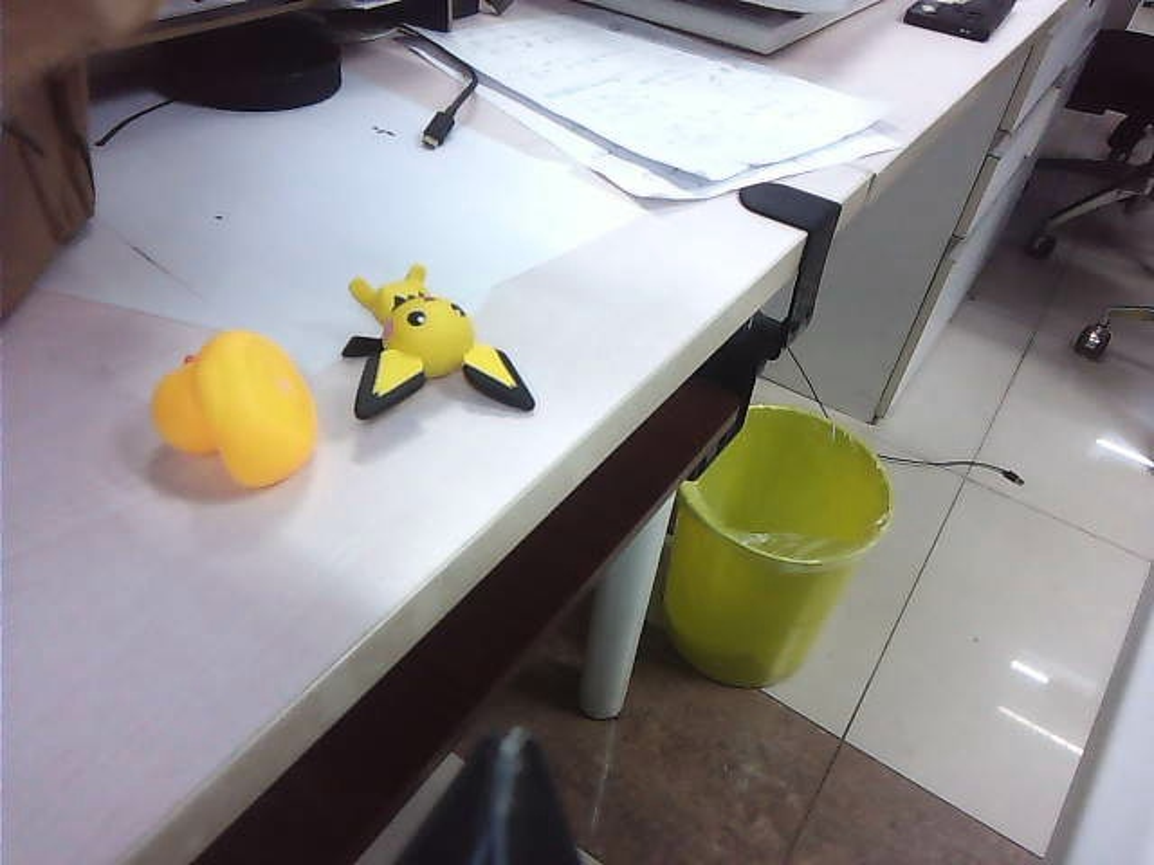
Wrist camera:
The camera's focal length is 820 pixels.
The bright yellow toy located at <238, 400> is approximately 0.040 m in width.
The estimated depth of the yellow bin located at <779, 521> from the camera is 1.101 m.
